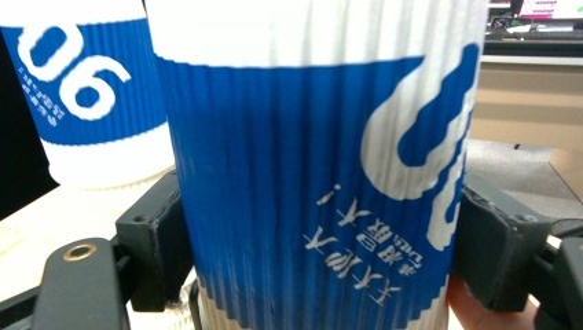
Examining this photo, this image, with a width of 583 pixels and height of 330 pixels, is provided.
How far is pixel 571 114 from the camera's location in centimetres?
123.1

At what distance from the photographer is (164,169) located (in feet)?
0.551

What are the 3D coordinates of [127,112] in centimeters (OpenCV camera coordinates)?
(-8.1, -2.6, 14.7)

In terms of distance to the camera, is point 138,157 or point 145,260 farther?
point 138,157

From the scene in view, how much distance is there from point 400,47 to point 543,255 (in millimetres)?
59

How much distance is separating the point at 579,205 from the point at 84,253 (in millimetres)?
2031

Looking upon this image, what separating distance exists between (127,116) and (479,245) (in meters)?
0.154

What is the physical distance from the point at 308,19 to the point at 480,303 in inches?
3.00

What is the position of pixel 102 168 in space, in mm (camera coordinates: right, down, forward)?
(-95, 2, 150)

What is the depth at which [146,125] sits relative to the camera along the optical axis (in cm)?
15.4

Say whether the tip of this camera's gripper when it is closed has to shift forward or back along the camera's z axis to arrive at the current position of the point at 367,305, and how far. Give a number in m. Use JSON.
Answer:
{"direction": "back", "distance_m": 0.053}

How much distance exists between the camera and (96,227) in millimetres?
443

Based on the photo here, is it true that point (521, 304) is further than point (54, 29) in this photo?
No

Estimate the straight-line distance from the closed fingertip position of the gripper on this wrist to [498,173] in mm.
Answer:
2002

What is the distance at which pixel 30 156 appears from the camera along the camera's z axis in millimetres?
1008

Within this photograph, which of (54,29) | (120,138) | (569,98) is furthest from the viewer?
(569,98)

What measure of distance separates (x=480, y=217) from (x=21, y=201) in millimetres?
1338

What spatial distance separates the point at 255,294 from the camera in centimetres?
6.0

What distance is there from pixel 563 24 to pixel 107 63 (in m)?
1.893

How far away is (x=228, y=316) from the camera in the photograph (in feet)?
0.220

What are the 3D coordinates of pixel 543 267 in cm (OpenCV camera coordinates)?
(5.4, 2.2, 6.3)

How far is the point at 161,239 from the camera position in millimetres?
68

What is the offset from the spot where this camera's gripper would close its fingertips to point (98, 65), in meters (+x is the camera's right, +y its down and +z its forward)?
(-0.096, -0.052, 0.022)

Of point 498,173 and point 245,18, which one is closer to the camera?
point 245,18

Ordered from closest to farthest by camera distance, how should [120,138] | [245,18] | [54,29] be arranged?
1. [245,18]
2. [54,29]
3. [120,138]

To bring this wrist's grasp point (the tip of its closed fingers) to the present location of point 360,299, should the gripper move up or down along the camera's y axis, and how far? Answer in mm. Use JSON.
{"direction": "down", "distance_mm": 20}

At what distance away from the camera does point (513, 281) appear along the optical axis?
67 mm
